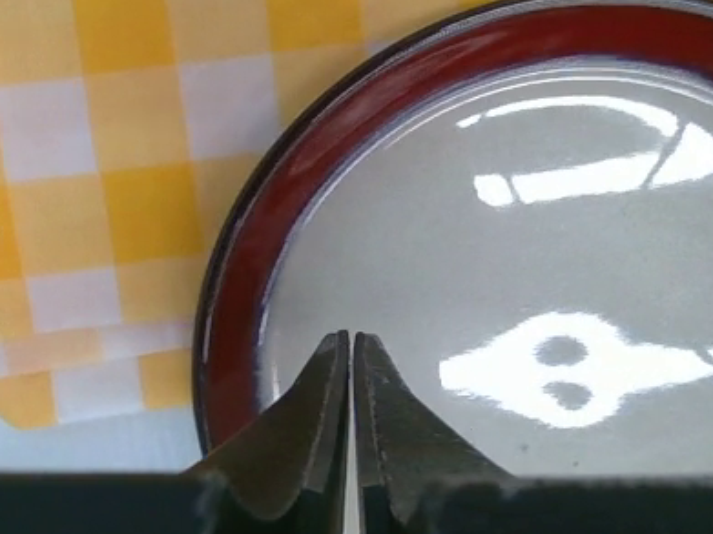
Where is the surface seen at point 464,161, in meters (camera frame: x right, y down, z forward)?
(0.026, -0.026, 0.184)

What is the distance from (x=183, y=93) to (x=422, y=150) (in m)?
0.063

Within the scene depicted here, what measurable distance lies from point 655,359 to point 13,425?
0.604ft

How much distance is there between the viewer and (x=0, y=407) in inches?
8.09

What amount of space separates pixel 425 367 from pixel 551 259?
0.146 ft

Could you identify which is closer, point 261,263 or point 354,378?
point 354,378

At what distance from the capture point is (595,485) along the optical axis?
0.034 m

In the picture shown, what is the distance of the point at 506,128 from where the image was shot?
0.182 meters

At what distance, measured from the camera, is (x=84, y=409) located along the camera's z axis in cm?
20.6

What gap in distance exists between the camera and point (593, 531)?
33 mm

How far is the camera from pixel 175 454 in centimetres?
21.3

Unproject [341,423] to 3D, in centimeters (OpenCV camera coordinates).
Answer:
(-0.3, 2.2, 10.0)

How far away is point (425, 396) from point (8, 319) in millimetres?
118

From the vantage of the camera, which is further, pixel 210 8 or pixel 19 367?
pixel 19 367

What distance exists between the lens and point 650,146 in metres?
0.185

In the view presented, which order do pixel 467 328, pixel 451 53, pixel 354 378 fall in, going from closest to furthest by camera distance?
pixel 354 378 < pixel 451 53 < pixel 467 328

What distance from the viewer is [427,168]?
0.185 metres

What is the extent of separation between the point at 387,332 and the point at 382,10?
0.275ft

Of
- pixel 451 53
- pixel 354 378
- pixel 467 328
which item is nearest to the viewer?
pixel 354 378

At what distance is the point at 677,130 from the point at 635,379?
0.224ft

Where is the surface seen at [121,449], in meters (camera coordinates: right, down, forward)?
(-0.071, 0.055, 0.212)

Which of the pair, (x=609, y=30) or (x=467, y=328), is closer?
(x=609, y=30)

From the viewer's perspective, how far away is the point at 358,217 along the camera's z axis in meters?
0.188
